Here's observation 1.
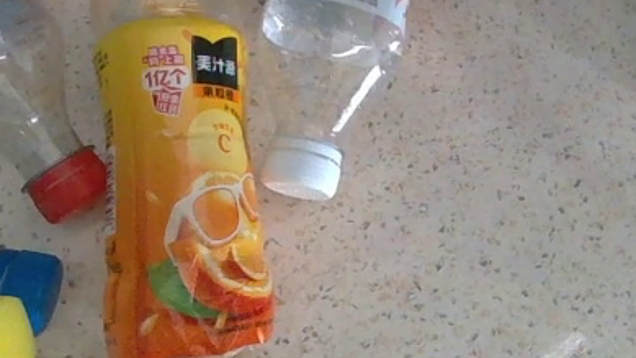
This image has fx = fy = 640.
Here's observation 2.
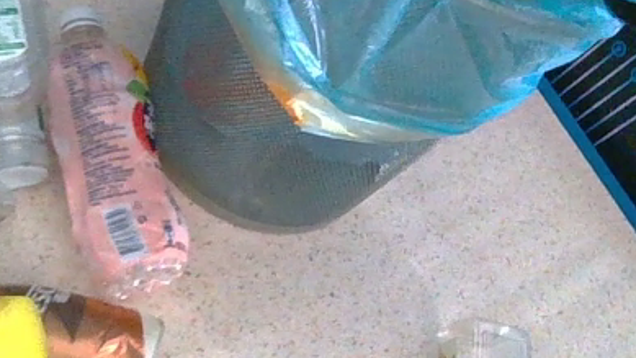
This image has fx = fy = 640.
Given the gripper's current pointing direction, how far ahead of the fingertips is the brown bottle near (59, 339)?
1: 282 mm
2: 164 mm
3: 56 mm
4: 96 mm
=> 2: 164 mm
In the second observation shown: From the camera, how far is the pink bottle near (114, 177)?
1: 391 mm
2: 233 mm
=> 1: 391 mm
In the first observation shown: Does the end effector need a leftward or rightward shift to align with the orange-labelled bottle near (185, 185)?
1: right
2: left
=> 2: left
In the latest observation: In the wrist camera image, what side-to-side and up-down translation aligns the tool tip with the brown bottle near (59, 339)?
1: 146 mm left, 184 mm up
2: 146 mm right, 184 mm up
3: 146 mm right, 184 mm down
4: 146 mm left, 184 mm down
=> 4: 146 mm left, 184 mm down
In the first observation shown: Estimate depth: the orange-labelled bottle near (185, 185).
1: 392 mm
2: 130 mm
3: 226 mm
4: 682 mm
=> 3: 226 mm
